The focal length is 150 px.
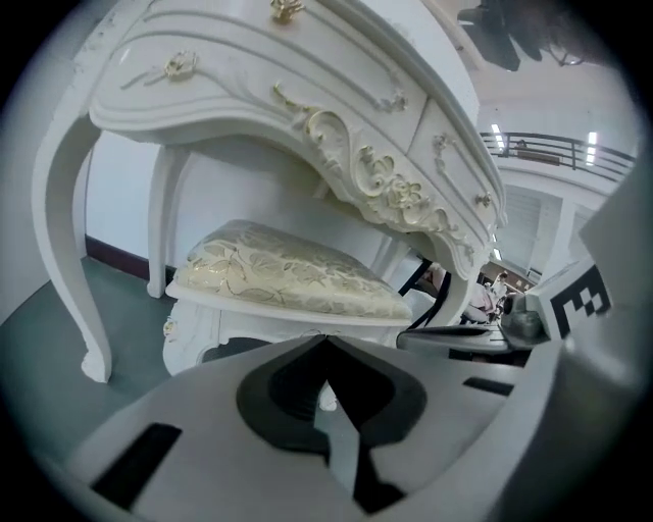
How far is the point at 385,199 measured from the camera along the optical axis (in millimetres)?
167

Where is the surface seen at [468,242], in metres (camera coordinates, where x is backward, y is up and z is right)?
(-0.251, 0.039, 0.294)

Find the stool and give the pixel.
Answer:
[290, 271]

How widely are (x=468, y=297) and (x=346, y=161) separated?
21.30 inches

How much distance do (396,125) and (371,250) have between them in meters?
0.601

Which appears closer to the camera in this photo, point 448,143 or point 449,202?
point 448,143

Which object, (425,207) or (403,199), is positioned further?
(425,207)

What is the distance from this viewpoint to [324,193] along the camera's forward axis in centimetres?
43.1

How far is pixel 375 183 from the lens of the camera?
0.511 ft

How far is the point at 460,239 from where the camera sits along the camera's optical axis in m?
0.242

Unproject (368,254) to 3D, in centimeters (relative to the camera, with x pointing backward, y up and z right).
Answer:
(-71.8, 3.1, 20.2)

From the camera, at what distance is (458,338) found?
0.317 ft

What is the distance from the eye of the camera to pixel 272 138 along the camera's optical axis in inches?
4.65

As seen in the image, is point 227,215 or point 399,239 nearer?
point 227,215

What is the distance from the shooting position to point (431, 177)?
18.2 centimetres

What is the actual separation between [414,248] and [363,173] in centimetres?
56.1

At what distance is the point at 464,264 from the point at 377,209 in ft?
0.915

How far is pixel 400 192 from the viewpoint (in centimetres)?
16.4
